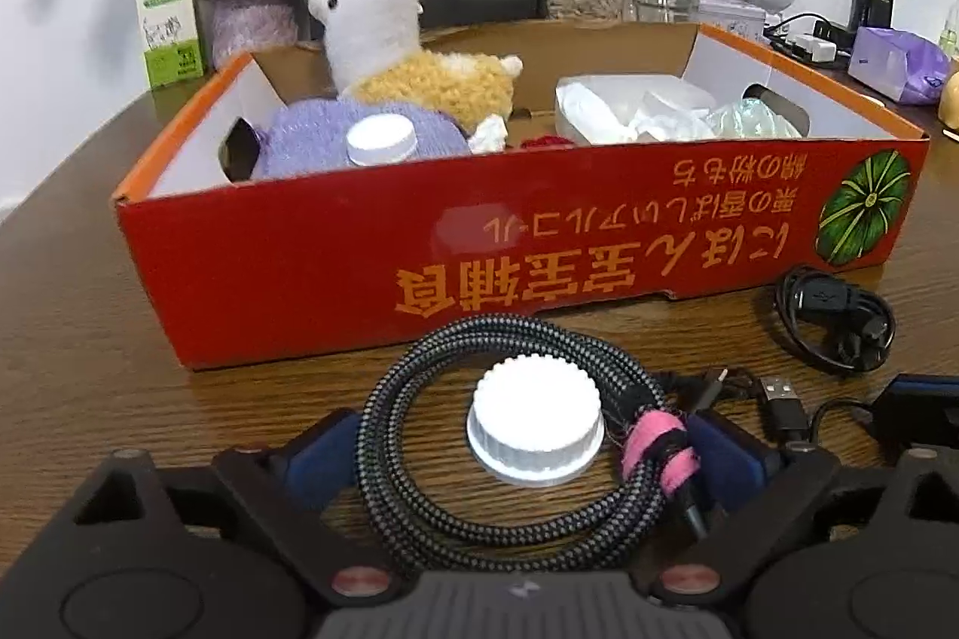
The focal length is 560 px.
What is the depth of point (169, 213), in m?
0.144
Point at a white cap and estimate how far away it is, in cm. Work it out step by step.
Position in the image: (536, 425)
Opposite edges: (466, 420), (603, 420)
Apparent size = 603 - 466 = 137 px
True size ≈ 3.9 cm
Depth = focal length * true size / apparent size = 560 * 3.9 / 137 = 15.9 cm
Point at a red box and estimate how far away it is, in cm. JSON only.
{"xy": [456, 255], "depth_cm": 18.0}
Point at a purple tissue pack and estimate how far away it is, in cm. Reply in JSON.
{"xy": [901, 64], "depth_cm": 50.7}
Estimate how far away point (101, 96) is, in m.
0.620
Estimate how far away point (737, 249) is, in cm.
21.1
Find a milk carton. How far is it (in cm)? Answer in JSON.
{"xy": [164, 0], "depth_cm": 50.0}
